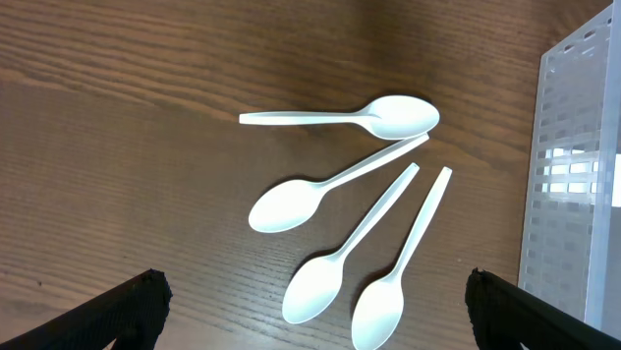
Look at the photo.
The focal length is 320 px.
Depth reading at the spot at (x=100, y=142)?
I'd say 28 centimetres.
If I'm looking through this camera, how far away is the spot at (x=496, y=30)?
Approximately 28 centimetres.
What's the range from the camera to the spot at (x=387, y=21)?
About 28 centimetres.
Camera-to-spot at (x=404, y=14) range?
About 28 centimetres from the camera.
